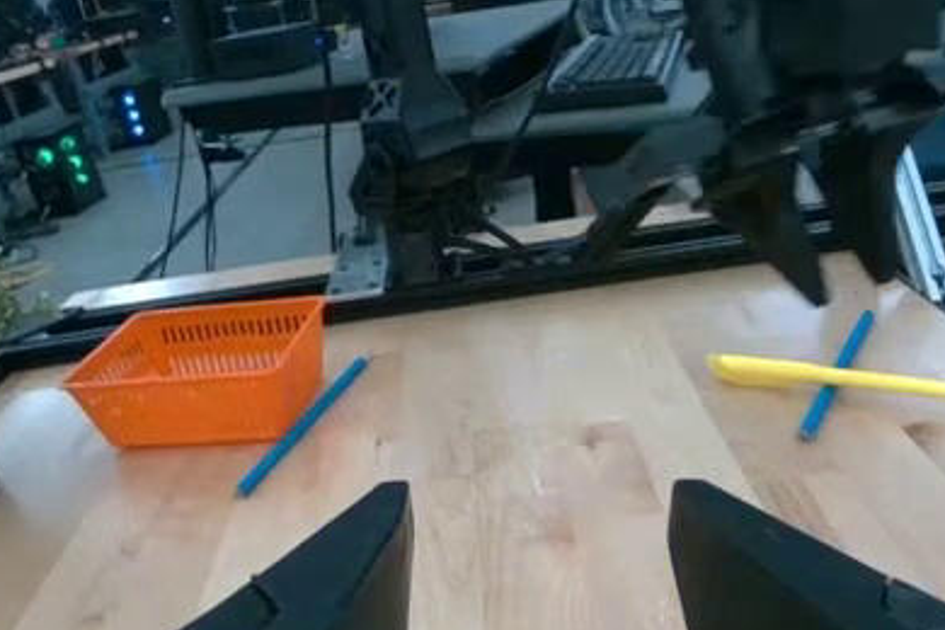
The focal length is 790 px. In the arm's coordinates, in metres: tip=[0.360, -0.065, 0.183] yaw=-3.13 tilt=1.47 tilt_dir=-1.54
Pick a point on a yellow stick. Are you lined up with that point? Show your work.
Yellow stick: at (834, 374)
Going straight down, the gripper lands: below the image
Offset right in the image: about 0.180 m
Offset up in the image: about 0.329 m
Image right, in the arm's axes = (cos(yaw), sin(yaw)) = (cos(-3.13), sin(-3.13)) = (-1.000, -0.012)
Image up, in the arm's axes = (-sin(yaw), cos(yaw)) = (0.012, -1.000)
Move = offset right * image right + offset up * image up = 0.180 * (-1.000, -0.012) + 0.329 * (0.012, -1.000) = (-0.176, -0.331) m
Goal = tip + move = (0.360, -0.065) + (-0.176, -0.331) = (0.184, -0.396) m
Length of the move = sqrt((-0.176)^2 + (-0.331)^2) = 0.375 m
Lined up (within 0.02 m)? 0.375 >= 0.02, so no
